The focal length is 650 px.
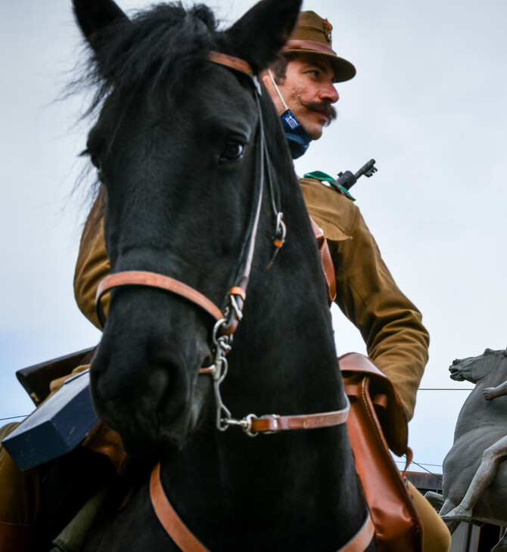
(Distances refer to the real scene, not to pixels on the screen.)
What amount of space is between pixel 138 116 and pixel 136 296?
51 centimetres

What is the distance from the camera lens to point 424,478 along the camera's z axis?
1416 cm

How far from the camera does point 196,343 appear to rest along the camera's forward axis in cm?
145

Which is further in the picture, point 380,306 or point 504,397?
point 504,397

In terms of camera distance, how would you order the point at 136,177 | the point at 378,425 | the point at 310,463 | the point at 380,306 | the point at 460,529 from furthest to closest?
the point at 460,529 → the point at 380,306 → the point at 378,425 → the point at 310,463 → the point at 136,177

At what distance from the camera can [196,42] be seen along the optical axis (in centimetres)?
174

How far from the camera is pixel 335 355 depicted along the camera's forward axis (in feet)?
6.43

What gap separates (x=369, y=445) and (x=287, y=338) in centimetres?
62

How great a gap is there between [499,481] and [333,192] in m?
6.30

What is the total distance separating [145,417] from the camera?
135 cm

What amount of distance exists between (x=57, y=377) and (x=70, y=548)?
31.1 inches

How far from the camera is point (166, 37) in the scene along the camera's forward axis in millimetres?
1723

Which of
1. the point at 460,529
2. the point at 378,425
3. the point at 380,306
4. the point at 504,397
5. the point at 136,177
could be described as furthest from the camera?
the point at 460,529

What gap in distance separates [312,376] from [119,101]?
921 millimetres

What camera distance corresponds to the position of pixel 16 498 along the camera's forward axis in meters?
2.22

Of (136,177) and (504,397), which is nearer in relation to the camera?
(136,177)

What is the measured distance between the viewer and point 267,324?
5.76ft

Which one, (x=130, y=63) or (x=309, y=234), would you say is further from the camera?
(x=309, y=234)

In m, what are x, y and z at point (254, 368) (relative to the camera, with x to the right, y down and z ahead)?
(0.00, 0.25, 1.73)

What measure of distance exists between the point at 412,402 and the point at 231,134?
1463 mm

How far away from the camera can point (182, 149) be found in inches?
61.7

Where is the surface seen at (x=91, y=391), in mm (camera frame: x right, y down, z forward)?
(-345, 247, 1379)

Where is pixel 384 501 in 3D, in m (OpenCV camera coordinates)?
(0.42, 0.72, 2.07)
